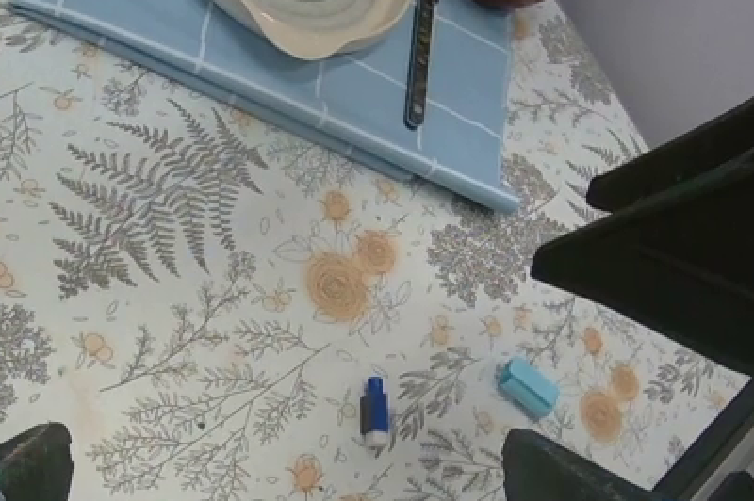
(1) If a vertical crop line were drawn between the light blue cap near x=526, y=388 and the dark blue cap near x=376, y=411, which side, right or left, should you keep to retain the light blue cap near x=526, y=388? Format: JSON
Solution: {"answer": "right"}
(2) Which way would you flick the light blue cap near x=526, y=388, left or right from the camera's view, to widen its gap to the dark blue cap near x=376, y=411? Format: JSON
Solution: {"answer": "right"}
